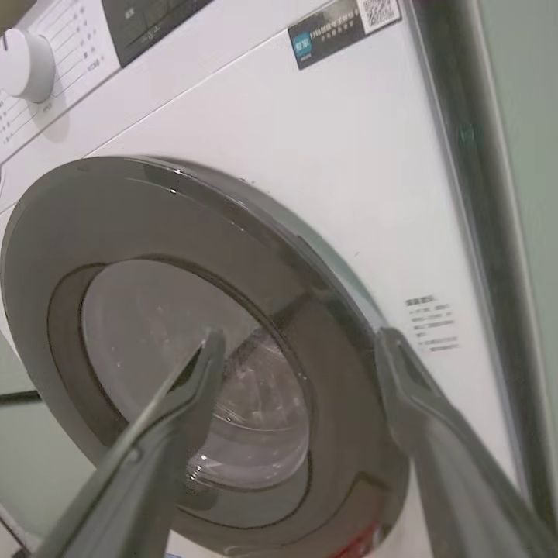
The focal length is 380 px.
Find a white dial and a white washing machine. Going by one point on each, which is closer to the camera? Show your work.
White dial: at (23, 53), depth ≈ 31.0 cm
White washing machine: at (192, 180), depth ≈ 26.8 cm
Depths: 26.8 < 31.0
Closer to the camera: white washing machine
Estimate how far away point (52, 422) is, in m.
0.647
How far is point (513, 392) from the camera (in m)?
0.306
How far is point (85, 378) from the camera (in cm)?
49.3
